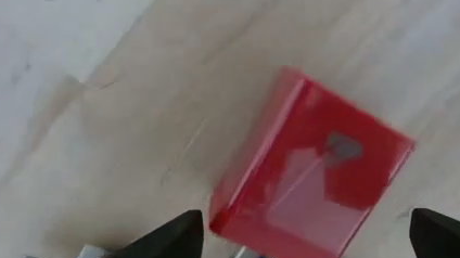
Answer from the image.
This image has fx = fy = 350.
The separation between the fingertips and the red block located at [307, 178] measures 1.6 cm.
